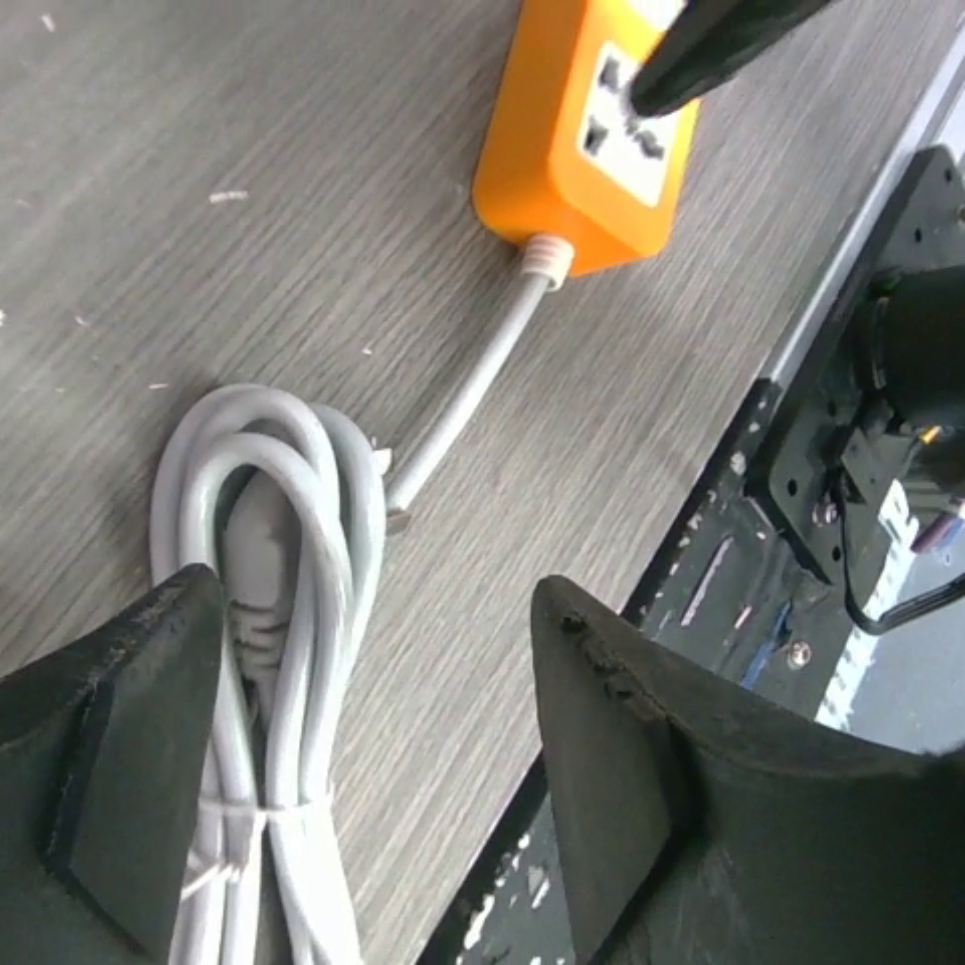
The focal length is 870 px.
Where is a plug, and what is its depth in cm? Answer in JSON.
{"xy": [580, 169], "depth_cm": 22.5}
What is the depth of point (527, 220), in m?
0.24
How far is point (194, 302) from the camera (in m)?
0.20
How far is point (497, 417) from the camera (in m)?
0.25
